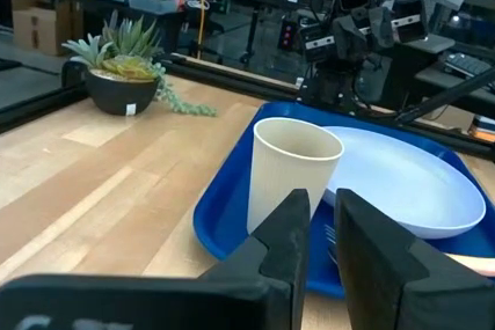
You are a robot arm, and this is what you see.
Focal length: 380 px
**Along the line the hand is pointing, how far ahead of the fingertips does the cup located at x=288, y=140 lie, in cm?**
24.6

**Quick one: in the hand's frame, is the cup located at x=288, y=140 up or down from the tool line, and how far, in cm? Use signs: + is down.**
6.9

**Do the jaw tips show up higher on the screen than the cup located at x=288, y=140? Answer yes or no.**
No

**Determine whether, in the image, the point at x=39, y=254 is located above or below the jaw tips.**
Below

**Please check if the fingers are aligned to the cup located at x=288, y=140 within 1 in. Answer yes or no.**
No

